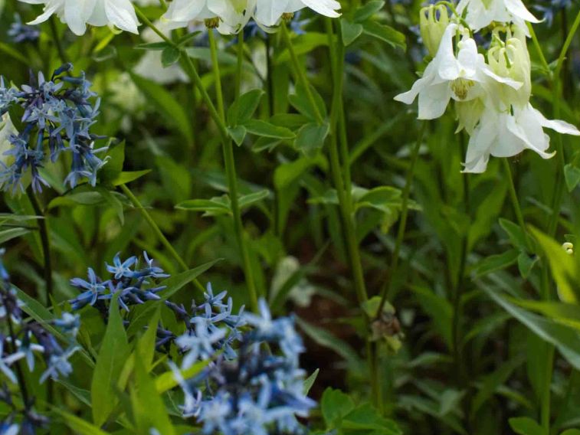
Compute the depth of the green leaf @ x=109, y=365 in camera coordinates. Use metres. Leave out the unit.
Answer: 0.655
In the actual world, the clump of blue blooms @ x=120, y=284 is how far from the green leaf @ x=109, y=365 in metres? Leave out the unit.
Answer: 0.059
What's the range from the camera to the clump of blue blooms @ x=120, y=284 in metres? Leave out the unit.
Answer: 0.707
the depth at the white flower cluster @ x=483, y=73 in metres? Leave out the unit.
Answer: 0.675
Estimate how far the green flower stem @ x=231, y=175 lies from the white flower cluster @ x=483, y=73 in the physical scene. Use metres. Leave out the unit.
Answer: 0.175
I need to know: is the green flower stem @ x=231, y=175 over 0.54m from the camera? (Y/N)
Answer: Y
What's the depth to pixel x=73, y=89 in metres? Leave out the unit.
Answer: 0.711
